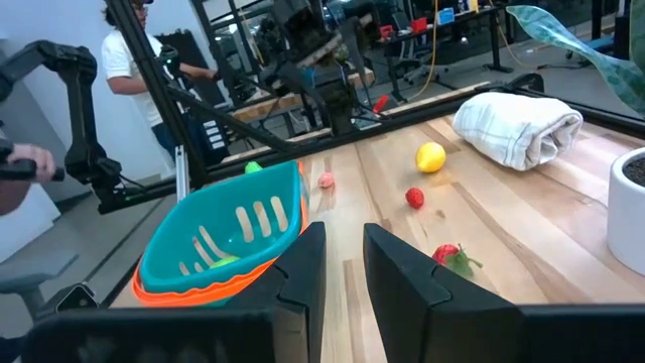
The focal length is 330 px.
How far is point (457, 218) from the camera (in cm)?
39.0
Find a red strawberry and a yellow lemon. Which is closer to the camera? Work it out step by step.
Red strawberry: at (415, 195), depth ~ 43.3 cm
Yellow lemon: at (430, 152), depth ~ 49.7 cm
Compare the depths: 43.3 < 49.7
Closer to the camera: red strawberry
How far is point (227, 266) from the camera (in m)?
0.27
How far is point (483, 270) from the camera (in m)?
0.31
